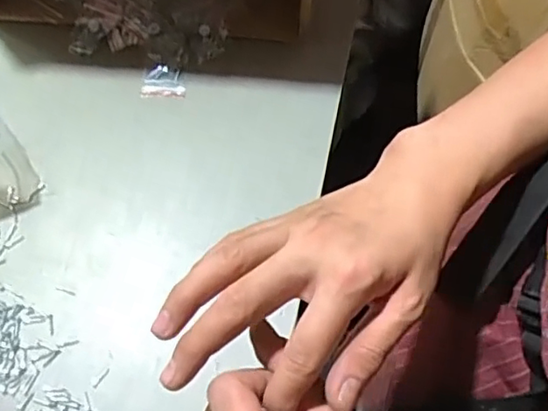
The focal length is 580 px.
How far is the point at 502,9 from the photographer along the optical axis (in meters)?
0.568

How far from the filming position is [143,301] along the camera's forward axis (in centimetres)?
43.9

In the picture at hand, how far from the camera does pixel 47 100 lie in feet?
1.721

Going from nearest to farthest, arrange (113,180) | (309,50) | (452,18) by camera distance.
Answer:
(113,180) → (309,50) → (452,18)

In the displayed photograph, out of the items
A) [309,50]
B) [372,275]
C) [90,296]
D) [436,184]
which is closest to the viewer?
[372,275]

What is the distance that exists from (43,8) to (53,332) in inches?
12.45

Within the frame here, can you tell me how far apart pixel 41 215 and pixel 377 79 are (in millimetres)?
869

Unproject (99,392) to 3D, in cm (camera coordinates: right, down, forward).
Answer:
(-12.4, 13.3, 41.4)

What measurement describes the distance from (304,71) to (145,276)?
0.779ft

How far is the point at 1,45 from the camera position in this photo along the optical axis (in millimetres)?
549

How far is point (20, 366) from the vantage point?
420 mm

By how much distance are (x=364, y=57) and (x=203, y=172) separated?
0.764 meters

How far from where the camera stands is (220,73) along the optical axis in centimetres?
54.6

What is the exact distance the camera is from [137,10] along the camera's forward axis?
547 mm

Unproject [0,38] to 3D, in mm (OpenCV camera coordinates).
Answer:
(-258, -158, 551)

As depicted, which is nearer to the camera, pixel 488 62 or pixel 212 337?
pixel 212 337

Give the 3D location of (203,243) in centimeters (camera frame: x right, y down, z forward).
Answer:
(-5.6, 3.0, 46.4)

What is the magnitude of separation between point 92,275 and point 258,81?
0.227m

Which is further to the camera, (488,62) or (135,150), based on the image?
(488,62)

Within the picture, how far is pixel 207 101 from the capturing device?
0.520m

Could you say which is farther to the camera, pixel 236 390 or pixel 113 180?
pixel 113 180

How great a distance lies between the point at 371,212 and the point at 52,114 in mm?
338

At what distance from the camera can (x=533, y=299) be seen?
1.190ft
